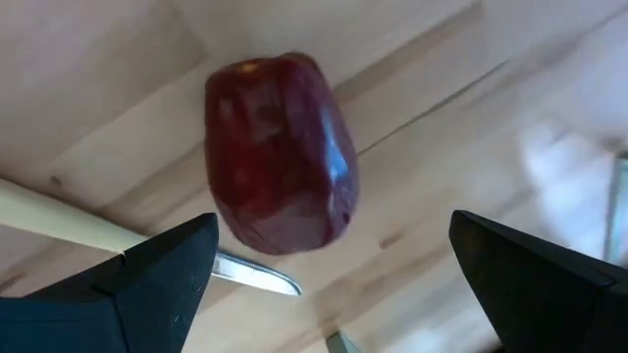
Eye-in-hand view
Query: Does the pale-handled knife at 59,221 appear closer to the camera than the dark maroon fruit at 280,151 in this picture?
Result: No
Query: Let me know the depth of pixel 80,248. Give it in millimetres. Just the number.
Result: 168
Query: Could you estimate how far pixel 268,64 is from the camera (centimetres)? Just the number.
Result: 11.2
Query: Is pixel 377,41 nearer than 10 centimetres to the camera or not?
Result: No
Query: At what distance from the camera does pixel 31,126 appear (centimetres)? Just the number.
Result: 13.4
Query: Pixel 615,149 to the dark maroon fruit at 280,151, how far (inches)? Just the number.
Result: 12.0
